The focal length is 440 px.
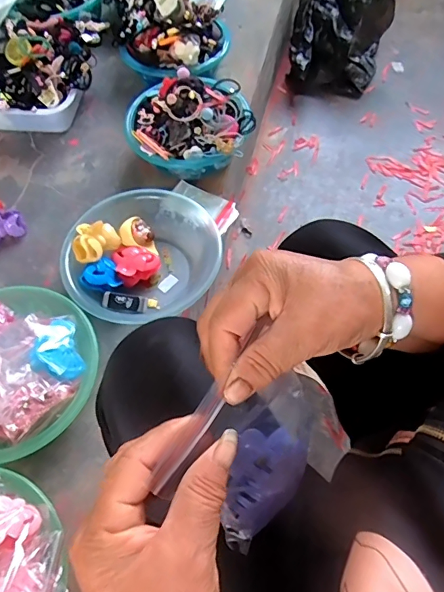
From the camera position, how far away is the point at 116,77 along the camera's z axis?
38.11 inches

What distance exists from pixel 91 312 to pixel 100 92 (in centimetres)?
57.6

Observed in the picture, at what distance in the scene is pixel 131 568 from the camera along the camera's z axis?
0.604 feet

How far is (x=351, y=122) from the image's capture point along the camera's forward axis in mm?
1196

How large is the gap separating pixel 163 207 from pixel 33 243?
0.242m

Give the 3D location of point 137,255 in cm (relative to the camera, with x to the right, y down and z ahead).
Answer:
(-13.5, -6.5, 70.4)

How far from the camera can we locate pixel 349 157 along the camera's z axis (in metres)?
1.116

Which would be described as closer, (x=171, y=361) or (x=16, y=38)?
(x=171, y=361)

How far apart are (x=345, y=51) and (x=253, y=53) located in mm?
296

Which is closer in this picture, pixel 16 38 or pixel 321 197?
pixel 16 38

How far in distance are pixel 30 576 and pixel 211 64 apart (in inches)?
36.15

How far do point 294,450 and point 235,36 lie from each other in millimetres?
1047

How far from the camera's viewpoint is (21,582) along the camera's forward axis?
454mm

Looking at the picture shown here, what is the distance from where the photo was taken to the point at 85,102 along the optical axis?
3.116 ft

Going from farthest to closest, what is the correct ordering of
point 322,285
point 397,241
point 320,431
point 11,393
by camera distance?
1. point 397,241
2. point 320,431
3. point 11,393
4. point 322,285

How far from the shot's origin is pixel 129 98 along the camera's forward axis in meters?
0.989

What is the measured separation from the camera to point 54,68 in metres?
0.833

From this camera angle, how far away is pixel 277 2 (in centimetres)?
119.3

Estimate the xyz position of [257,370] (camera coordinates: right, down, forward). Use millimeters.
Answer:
(19, 39, 232)

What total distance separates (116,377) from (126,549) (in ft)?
0.663

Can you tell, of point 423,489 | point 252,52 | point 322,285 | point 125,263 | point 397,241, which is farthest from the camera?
point 252,52

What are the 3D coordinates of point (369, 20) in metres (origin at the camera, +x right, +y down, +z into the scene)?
(0.393, -0.737, 1.175)

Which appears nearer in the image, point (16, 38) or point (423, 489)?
point (423, 489)
